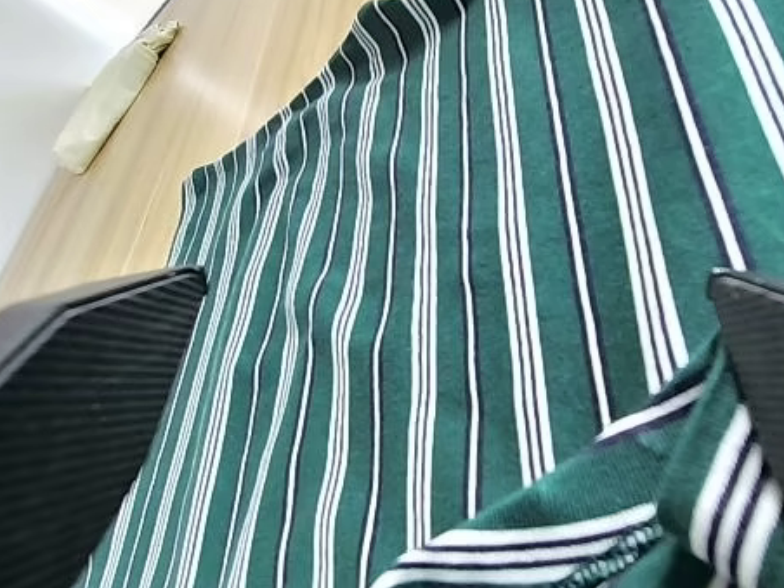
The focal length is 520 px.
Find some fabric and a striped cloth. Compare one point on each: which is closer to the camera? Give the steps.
Fabric: pixel (129, 71), depth ≈ 63.5 cm
Striped cloth: pixel (691, 45), depth ≈ 14.4 cm
Comparison: 14.4 < 63.5
Closer to the camera: striped cloth
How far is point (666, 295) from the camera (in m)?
0.120
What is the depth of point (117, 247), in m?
0.413
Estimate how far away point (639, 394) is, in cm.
11.5
